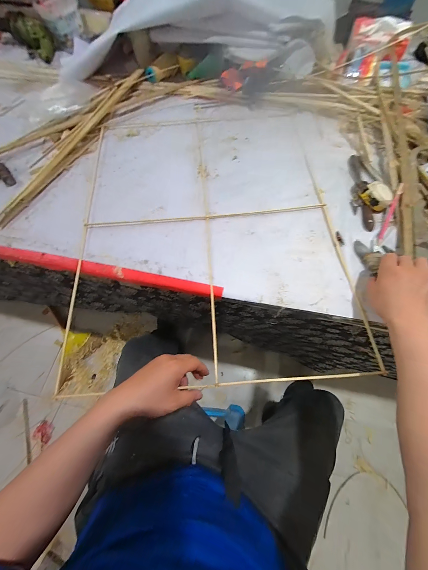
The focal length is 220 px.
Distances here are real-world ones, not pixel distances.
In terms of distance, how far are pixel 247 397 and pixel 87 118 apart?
1.284 m

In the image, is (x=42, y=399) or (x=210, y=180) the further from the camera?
(x=42, y=399)

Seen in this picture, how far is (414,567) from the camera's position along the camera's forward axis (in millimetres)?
206

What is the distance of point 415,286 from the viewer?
35.0 cm

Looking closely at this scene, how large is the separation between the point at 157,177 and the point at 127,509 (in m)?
0.752

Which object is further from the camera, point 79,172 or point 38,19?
point 38,19

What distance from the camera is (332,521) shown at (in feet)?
3.043

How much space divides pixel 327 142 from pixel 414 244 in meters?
0.375

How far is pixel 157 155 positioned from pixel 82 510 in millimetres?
871

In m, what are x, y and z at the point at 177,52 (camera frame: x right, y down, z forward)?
(-0.130, -0.827, 0.796)

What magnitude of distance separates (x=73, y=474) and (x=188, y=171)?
728 millimetres

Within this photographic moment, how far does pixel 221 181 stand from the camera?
613 mm

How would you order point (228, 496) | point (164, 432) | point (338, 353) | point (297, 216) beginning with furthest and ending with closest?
point (338, 353), point (297, 216), point (164, 432), point (228, 496)

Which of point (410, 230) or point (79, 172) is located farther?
point (79, 172)

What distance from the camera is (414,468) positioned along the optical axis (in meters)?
0.250

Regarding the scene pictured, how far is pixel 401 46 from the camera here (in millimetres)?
754

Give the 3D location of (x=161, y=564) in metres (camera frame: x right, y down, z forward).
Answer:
(-0.065, 0.345, 0.277)

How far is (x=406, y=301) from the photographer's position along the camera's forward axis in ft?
1.120

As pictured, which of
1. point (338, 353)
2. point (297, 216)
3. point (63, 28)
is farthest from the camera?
point (63, 28)

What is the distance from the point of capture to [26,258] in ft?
1.819

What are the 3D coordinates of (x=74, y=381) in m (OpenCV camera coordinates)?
(-0.703, 0.485, 1.130)

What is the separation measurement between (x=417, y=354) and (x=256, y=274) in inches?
11.16

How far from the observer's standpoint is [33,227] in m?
0.565
